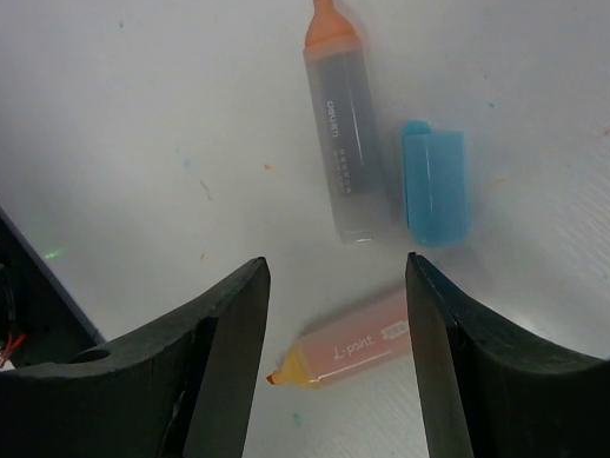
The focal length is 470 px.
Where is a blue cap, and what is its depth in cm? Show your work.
Position in the image: (436, 199)
Edges: (431, 129), (439, 247)
Span in the image = √((439 - 431)² + (247 - 129)²) = 118 px
Actual span ≈ 4.1 cm
Distance = focal length × actual span / span in the image = 470 × 4.1 / 118 = 16.3 cm
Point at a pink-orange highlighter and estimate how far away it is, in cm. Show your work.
Position in the image: (370, 337)
Edges: (330, 324), (355, 373)
Span in the image = √((355 - 330)² + (373 - 324)²) = 55 px
Actual span ≈ 2.2 cm
Distance = focal length × actual span / span in the image = 470 × 2.2 / 55 = 18.8 cm
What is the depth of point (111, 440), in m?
0.056
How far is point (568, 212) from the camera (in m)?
0.155
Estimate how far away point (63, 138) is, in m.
0.268
